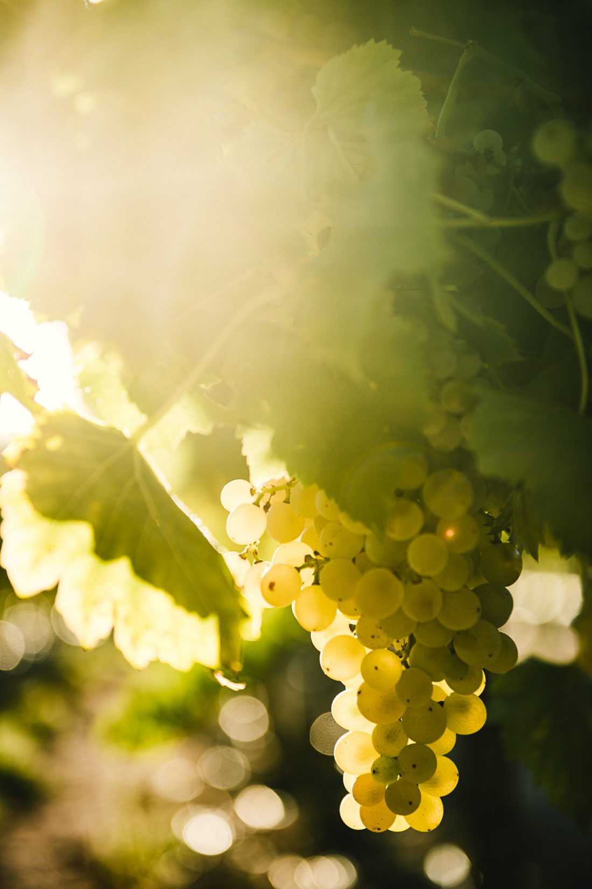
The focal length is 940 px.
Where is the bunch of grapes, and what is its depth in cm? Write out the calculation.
Position in the image: (395, 605)
Endpoints: (395, 830), (430, 339)
Span in the image = sqrt((430 - 395)^2 + (830 - 339)^2) = 492 px
Actual span ≈ 17.0 cm
Depth = focal length * actual span / span in the image = 940 * 17.0 / 492 = 32.5 cm
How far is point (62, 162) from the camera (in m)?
0.327
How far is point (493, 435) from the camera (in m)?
0.269
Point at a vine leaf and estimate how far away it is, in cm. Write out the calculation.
Position in the image: (126, 512)
Endpoints: (39, 434), (240, 615)
Span in the image = sqrt((240 - 39)^2 + (615 - 434)^2) = 270 px
Actual span ≈ 10.1 cm
Depth = focal length * actual span / span in the image = 940 * 10.1 / 270 = 35.2 cm
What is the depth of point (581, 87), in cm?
34.8
